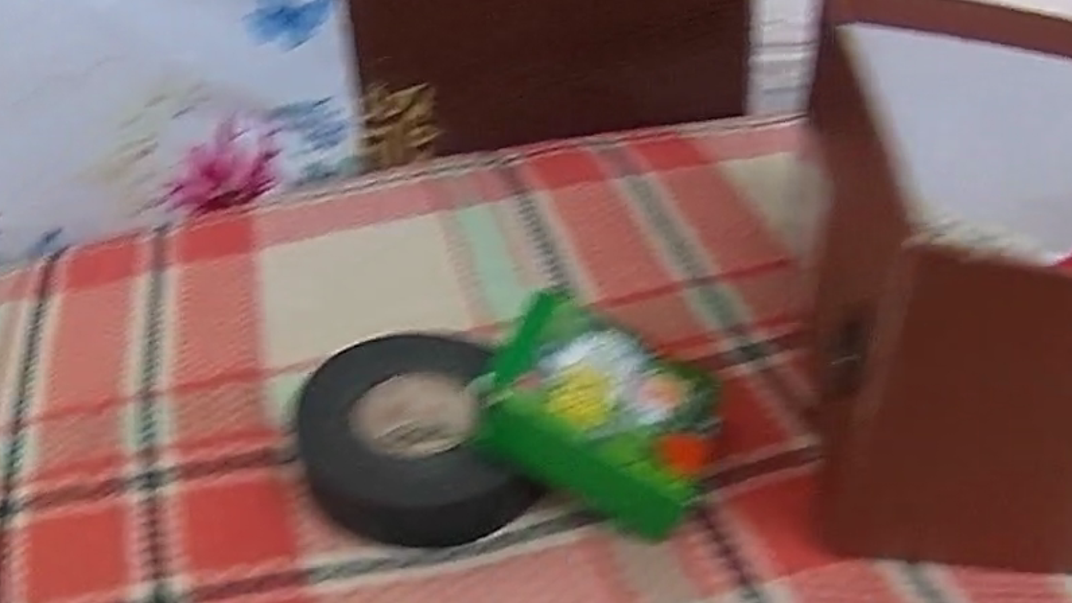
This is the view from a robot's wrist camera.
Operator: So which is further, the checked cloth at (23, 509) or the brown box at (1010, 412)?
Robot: The checked cloth
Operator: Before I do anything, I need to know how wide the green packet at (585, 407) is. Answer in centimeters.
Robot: Roughly 6.5 centimeters
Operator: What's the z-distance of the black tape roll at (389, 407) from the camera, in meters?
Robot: Roughly 0.296 meters
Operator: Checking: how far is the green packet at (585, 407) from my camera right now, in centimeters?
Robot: Roughly 27.0 centimeters
